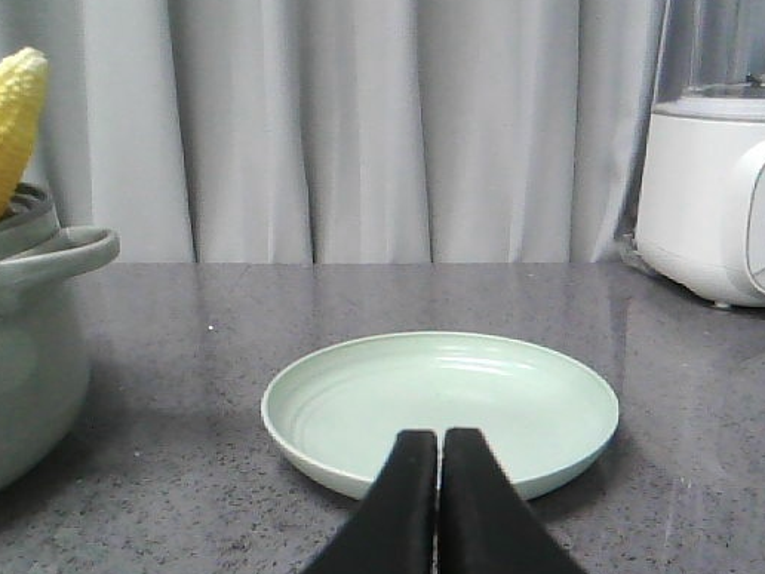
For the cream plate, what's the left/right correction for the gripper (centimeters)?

Left 5.9cm

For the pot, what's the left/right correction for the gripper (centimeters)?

Left 18.5cm

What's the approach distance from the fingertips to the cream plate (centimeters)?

27.3cm

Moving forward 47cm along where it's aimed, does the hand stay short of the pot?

Nope

